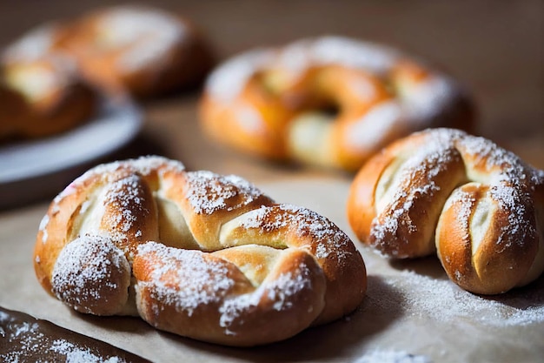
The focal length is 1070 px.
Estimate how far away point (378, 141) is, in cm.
56.9
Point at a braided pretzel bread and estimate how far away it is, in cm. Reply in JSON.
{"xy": [195, 253], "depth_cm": 39.8}
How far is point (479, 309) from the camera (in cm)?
41.0
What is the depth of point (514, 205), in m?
0.419
